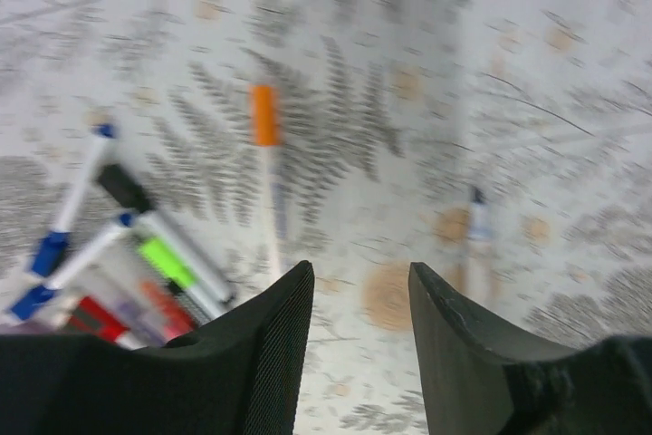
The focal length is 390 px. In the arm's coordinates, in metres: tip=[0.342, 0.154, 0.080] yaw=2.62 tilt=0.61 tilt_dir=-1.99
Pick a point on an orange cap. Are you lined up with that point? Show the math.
Orange cap: at (262, 92)
Where the gripper would land if lowered vertically: (372, 217)
Gap right in the image: about -0.056 m
Gap up in the image: about 0.068 m
Image right, in the arm's axes = (cos(yaw), sin(yaw)) = (cos(2.62), sin(2.62)) = (-0.867, 0.498)
Image up, in the arm's axes = (-sin(yaw), cos(yaw)) = (-0.498, -0.867)
Move = gap right * image right + gap up * image up = -0.056 * (-0.867, 0.498) + 0.068 * (-0.498, -0.867) = (0.015, -0.087) m
Goal = tip + move = (0.342, 0.154) + (0.015, -0.087) = (0.357, 0.067) m
Distance to move = sqrt(0.015^2 + (-0.087)^2) = 0.088 m
Lined up (within 0.02 m)? 0.088 >= 0.02, so no
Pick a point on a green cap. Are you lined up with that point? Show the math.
Green cap: at (155, 253)
Where the gripper would land if lowered vertically: (372, 217)
Gap right in the image: about -0.125 m
Gap up in the image: about -0.020 m
Image right, in the arm's axes = (cos(yaw), sin(yaw)) = (cos(2.62), sin(2.62)) = (-0.867, 0.498)
Image up, in the arm's axes = (-sin(yaw), cos(yaw)) = (-0.498, -0.867)
Move = gap right * image right + gap up * image up = -0.125 * (-0.867, 0.498) + (-0.020) * (-0.498, -0.867) = (0.118, -0.045) m
Goal = tip + move = (0.342, 0.154) + (0.118, -0.045) = (0.460, 0.109) m
Distance to move = sqrt(0.118^2 + (-0.045)^2) = 0.126 m
Lined up (within 0.02 m)? 0.126 >= 0.02, so no
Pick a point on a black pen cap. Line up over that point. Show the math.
Black pen cap: at (115, 180)
Where the gripper would land if lowered vertically: (372, 217)
Gap right in the image: about -0.142 m
Gap up in the image: about 0.022 m
Image right, in the arm's axes = (cos(yaw), sin(yaw)) = (cos(2.62), sin(2.62)) = (-0.867, 0.498)
Image up, in the arm's axes = (-sin(yaw), cos(yaw)) = (-0.498, -0.867)
Move = gap right * image right + gap up * image up = -0.142 * (-0.867, 0.498) + 0.022 * (-0.498, -0.867) = (0.112, -0.090) m
Goal = tip + move = (0.342, 0.154) + (0.112, -0.090) = (0.454, 0.064) m
Distance to move = sqrt(0.112^2 + (-0.090)^2) = 0.144 m
Lined up before moving (within 0.02 m)? 0.144 >= 0.02, so no
